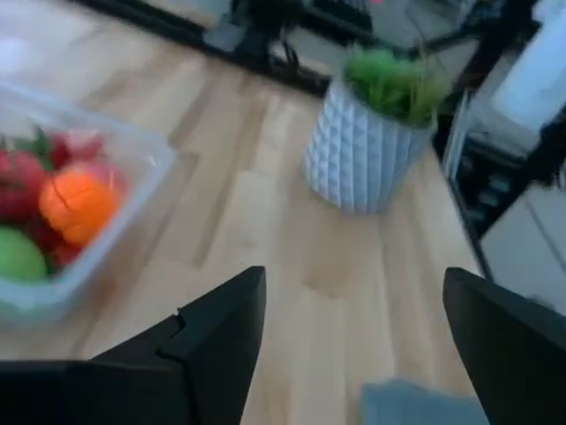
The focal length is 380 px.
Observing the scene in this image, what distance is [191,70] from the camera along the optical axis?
518mm

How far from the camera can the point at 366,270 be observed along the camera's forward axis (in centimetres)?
36.9

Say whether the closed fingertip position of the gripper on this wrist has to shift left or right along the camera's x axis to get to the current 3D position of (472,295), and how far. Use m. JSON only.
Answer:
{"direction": "right", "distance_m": 0.023}

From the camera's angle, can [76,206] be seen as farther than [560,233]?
No

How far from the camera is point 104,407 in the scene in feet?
0.135

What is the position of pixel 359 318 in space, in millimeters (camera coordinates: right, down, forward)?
(67, 92, 327)

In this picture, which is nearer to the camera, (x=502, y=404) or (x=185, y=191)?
(x=502, y=404)

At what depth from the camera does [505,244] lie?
65.61 inches

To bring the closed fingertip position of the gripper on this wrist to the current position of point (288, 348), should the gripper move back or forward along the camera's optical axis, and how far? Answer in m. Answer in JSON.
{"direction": "forward", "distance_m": 0.179}

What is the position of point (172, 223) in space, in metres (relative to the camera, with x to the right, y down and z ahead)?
(-0.092, 0.010, 0.332)

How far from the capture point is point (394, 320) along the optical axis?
1.106 ft

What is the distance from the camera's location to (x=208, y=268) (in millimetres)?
314

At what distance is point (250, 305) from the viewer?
0.089 meters

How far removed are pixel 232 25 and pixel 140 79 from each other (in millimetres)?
258

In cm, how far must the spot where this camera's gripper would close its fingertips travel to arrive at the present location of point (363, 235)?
30.4

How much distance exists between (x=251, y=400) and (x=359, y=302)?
0.131 m

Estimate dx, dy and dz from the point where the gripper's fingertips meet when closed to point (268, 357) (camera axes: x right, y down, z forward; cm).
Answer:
(-3.1, 8.5, 17.1)

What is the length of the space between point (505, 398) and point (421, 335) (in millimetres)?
283

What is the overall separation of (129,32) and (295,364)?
479 mm

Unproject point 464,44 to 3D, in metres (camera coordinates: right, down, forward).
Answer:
(0.320, -0.298, 0.646)

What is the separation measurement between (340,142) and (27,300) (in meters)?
0.308

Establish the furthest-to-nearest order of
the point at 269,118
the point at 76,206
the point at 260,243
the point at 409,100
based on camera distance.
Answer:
the point at 269,118
the point at 409,100
the point at 260,243
the point at 76,206

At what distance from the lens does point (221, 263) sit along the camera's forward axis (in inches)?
12.62

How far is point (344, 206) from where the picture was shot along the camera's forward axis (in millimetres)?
426

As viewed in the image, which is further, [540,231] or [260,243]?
[540,231]

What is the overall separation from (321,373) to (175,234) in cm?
16.2

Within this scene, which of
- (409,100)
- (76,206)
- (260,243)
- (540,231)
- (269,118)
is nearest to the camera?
(76,206)
